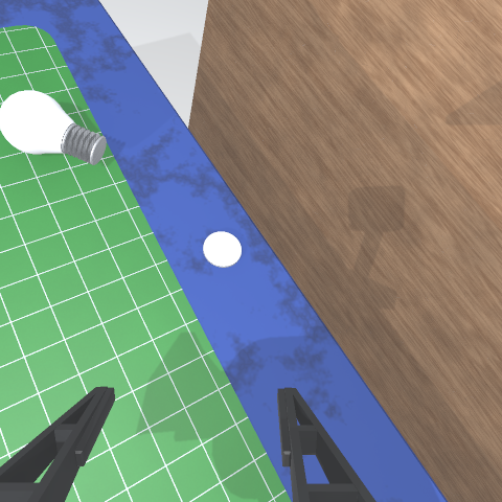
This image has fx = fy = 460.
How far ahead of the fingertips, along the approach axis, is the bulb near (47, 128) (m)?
0.112
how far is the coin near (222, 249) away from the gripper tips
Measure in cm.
11.4
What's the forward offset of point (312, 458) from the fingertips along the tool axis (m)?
0.050
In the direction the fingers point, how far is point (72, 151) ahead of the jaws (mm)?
116
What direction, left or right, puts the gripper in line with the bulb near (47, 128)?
left
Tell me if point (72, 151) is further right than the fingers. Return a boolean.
False
